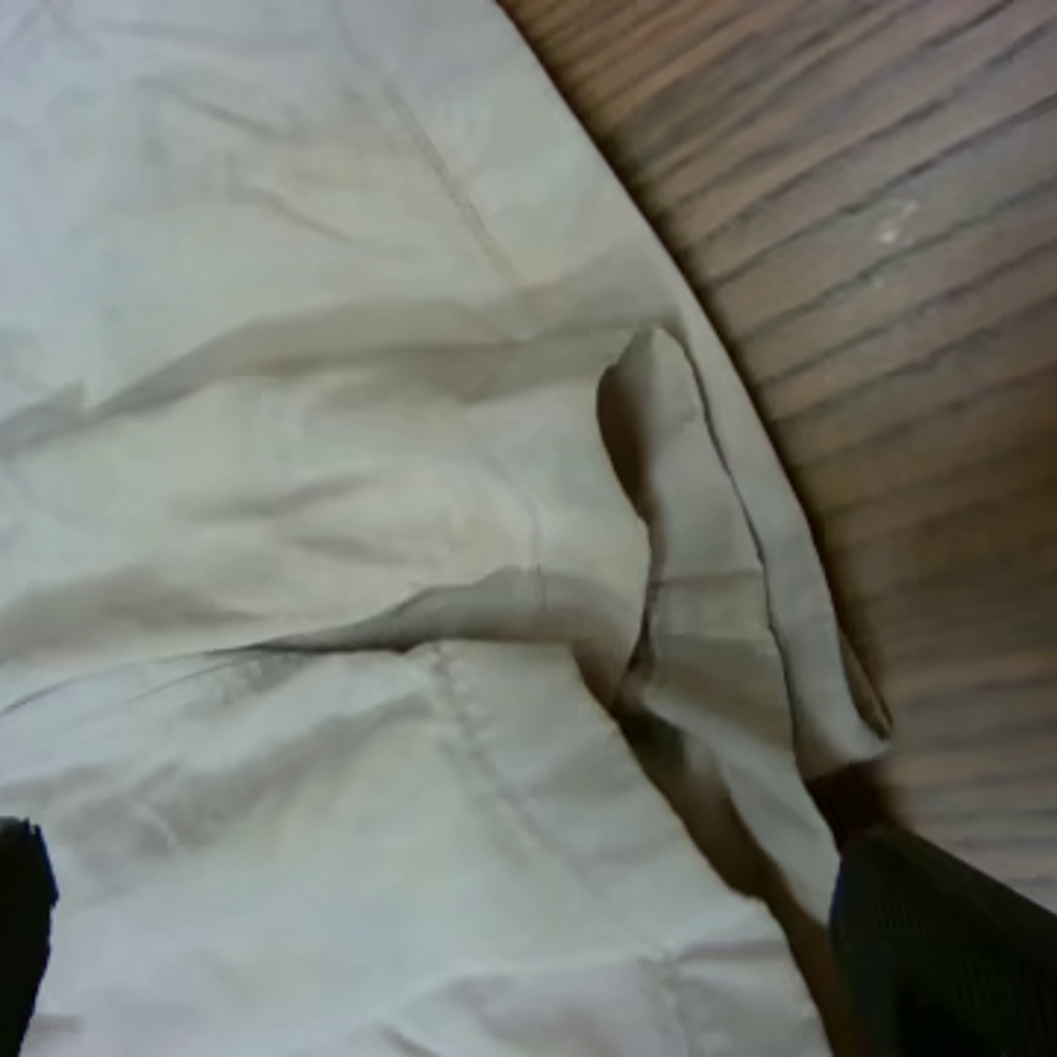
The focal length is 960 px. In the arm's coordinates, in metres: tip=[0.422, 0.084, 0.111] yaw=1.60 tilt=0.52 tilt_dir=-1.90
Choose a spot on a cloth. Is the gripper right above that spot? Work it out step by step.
Cloth: pixel (171, 515)
Where the gripper would land: (717, 567)
Gap right in the image ≈ -0.132 m
Gap up in the image ≈ 0.000 m
Image right, in the arm's axes = (cos(yaw), sin(yaw)) = (cos(1.60), sin(1.60)) = (-0.029, 1.000)
Image up, in the arm's axes = (-sin(yaw), cos(yaw)) = (-1.000, -0.029)
Move = gap right × image right + gap up × image up = -0.132 × (-0.029, 1.000) + 0.000 × (-1.000, -0.029) = (0.004, -0.132) m
Goal = tip + move = (0.422, 0.084) + (0.004, -0.132) = (0.426, -0.048) m
Length of the move = √(0.004² + (-0.132)²) = 0.132 m
Lined up (within 0.02 m)? 0.132 ≥ 0.02, so no
